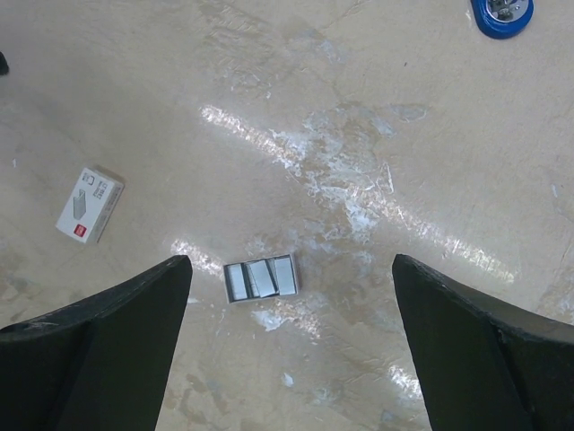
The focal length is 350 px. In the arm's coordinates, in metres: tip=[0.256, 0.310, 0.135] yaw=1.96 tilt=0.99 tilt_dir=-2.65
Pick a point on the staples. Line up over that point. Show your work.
Staples: at (261, 279)
Going straight down, the gripper lands at: (315, 260)
Error right in the image: about -0.038 m
Error up in the image: about -0.015 m
Image right, in the arm's axes = (cos(yaw), sin(yaw)) = (cos(1.96), sin(1.96)) = (-0.379, 0.925)
Image up, in the arm's axes = (-sin(yaw), cos(yaw)) = (-0.925, -0.379)
Move = error right * image right + error up * image up = -0.038 * (-0.379, 0.925) + (-0.015) * (-0.925, -0.379) = (0.028, -0.029) m
Goal = tip + move = (0.256, 0.310) + (0.028, -0.029) = (0.284, 0.281) m
Length of the move = sqrt(0.028^2 + (-0.029)^2) = 0.040 m
Lined up before moving (within 0.02 m)? 0.040 >= 0.02, so no
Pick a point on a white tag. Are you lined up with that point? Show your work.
White tag: at (88, 205)
Going straight down, the gripper lands at: (315, 260)
Error right in the image: about -0.176 m
Error up in the image: about 0.042 m
Image right, in the arm's axes = (cos(yaw), sin(yaw)) = (cos(1.96), sin(1.96)) = (-0.379, 0.925)
Image up, in the arm's axes = (-sin(yaw), cos(yaw)) = (-0.925, -0.379)
Move = error right * image right + error up * image up = -0.176 * (-0.379, 0.925) + 0.042 * (-0.925, -0.379) = (0.028, -0.179) m
Goal = tip + move = (0.256, 0.310) + (0.028, -0.179) = (0.284, 0.131) m
Length of the move = sqrt(0.028^2 + (-0.179)^2) = 0.181 m
Lined up (within 0.02 m)? 0.181 >= 0.02, so no
